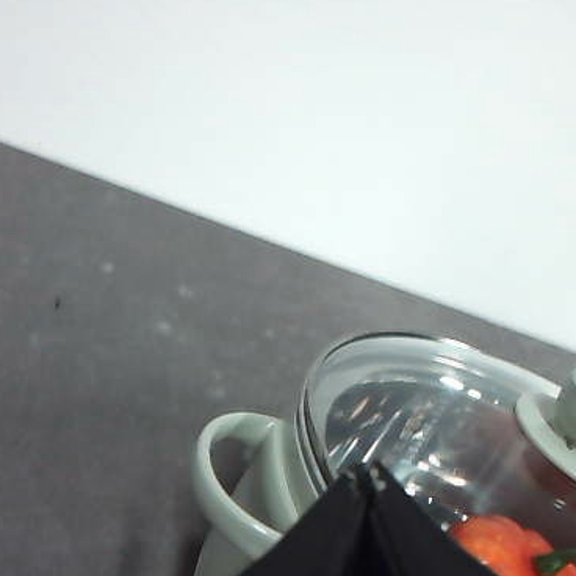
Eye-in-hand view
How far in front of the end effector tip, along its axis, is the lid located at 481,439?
24.7 centimeters.
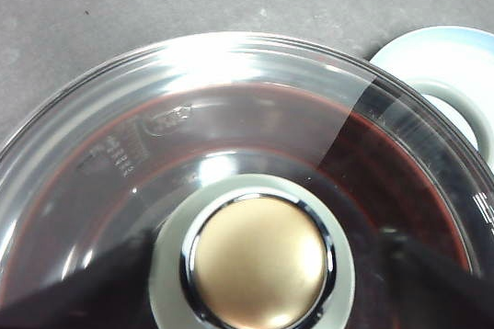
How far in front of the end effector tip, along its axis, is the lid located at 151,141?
9.6 centimeters.
